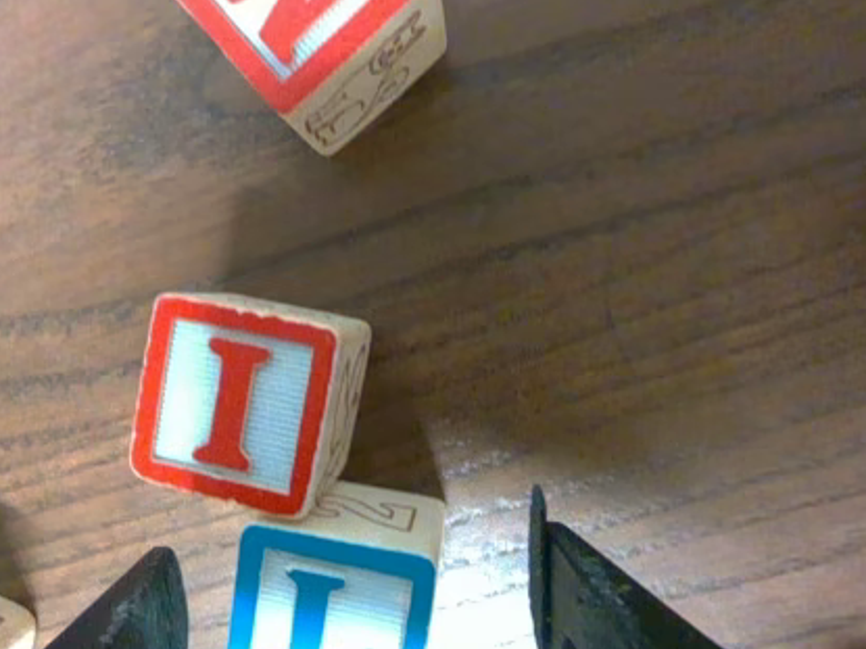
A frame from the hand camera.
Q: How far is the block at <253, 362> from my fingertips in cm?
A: About 3.5 cm.
